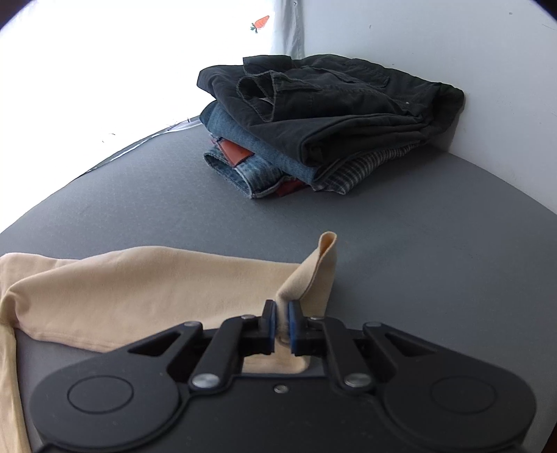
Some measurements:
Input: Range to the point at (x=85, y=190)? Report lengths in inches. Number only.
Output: 14.2
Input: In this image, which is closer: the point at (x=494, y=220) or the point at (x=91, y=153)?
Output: point at (x=494, y=220)
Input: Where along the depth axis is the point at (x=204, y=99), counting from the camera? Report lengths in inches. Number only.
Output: 20.0
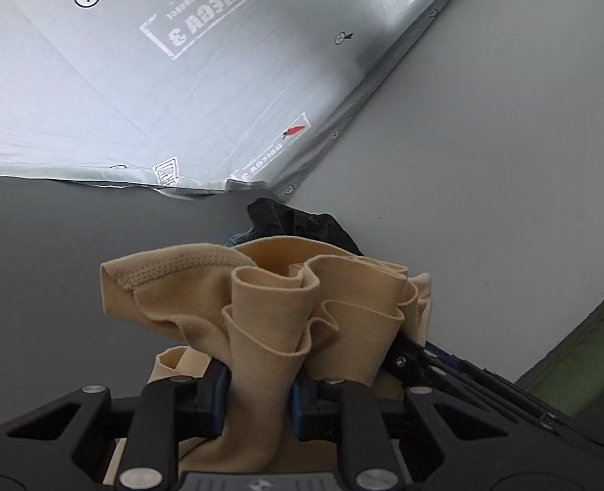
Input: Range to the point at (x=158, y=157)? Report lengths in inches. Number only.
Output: 24.5
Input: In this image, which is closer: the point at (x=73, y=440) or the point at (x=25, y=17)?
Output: point at (x=73, y=440)
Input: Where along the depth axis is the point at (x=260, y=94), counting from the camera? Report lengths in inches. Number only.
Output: 25.9
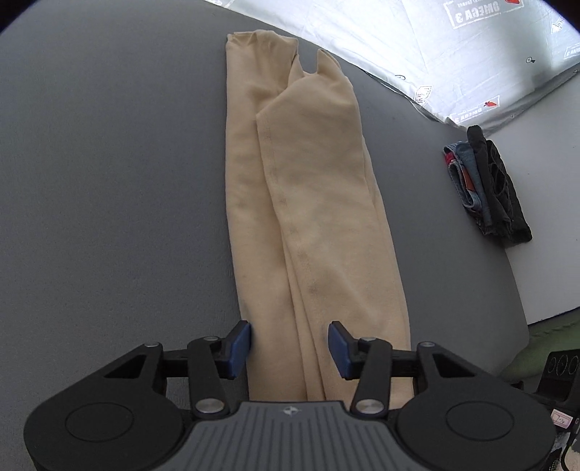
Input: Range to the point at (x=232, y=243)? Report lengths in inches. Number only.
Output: 7.1
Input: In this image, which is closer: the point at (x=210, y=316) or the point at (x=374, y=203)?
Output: point at (x=210, y=316)
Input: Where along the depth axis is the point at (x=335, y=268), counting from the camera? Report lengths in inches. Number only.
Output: 7.7
